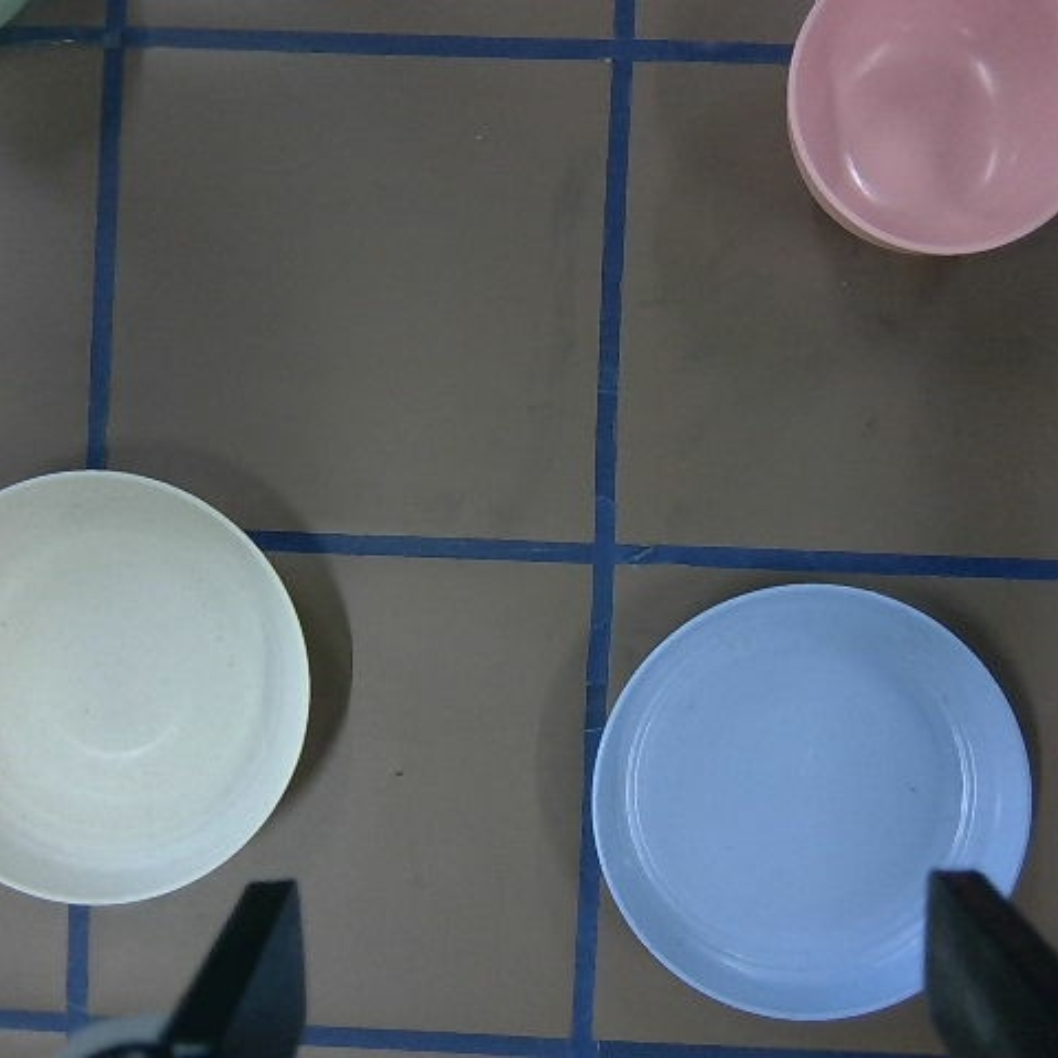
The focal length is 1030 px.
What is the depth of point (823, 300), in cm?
49.2
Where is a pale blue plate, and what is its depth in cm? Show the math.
Position in the image: (814, 799)
Opposite edges: (659, 962), (954, 634)
Apparent span = √((954 − 659)² + (962 − 634)²) = 441 px
True span ≈ 20.3 cm
Distance from the camera = focal length × true span ÷ apparent span = 1030 × 20.3 ÷ 441 = 47.4 cm
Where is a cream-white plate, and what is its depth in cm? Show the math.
Position in the image: (91, 686)
Opposite edges: (94, 470), (94, 904)
Apparent span = 904 − 470 = 434 px
True span ≈ 20.2 cm
Distance from the camera = focal length × true span ÷ apparent span = 1030 × 20.2 ÷ 434 = 47.9 cm
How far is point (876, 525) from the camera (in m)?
0.493
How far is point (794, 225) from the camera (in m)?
0.492
